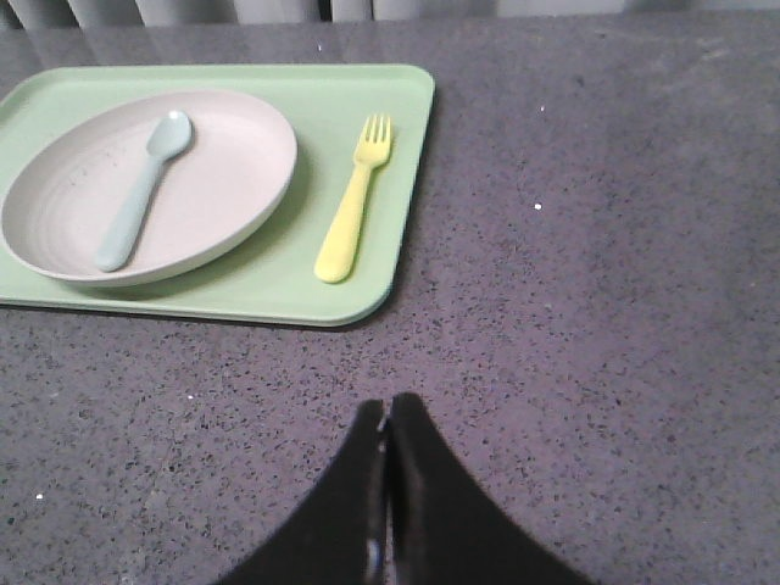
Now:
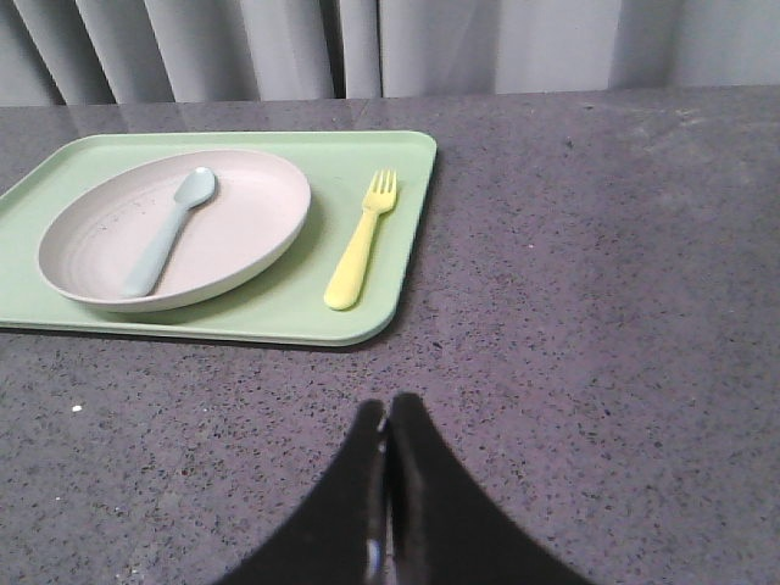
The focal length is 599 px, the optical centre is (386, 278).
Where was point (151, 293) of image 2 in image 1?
[127, 263]
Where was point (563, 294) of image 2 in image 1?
[572, 263]
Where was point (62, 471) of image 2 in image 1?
[43, 466]
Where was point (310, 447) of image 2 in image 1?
[303, 441]
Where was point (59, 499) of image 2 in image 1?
[40, 497]
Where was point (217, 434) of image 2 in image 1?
[205, 425]
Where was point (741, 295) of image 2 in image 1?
[764, 265]
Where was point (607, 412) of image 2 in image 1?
[618, 401]
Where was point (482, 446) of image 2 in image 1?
[485, 440]
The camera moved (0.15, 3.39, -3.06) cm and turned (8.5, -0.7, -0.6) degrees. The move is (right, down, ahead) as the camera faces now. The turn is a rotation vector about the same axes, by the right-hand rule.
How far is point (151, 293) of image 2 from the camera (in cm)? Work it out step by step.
Same point in image 1: (127, 263)
Lens distortion: small
Without the rotation = (127, 263) rotated by (-8.5, 0.7, 0.6) degrees = (134, 349)
Shift in y = 349 - 293 = 56 px
Pixels from centre = 349 - 278 = 71 px
Depth = (focal length × move down - pixels from centre × move ahead) / shift = (599 × 3.39 - 71 × (-3.06)) / 56 = (2030.61 - (-217.26)) / 56 = 2247.87 / 56 = 40.1 cm
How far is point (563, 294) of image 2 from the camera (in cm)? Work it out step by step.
Same point in image 1: (572, 263)
Lens distortion: small
Without the rotation = (572, 263) rotated by (-8.5, 0.7, 0.6) degrees = (581, 354)
Shift in y = 354 - 294 = 60 px
Pixels from centre = 354 - 278 = 76 px
Depth = (focal length × move down - pixels from centre × move ahead) / shift = (599 × 3.39 - 76 × (-3.06)) / 60 = (2030.61 - (-232.56)) / 60 = 2263.17 / 60 = 37.7 cm
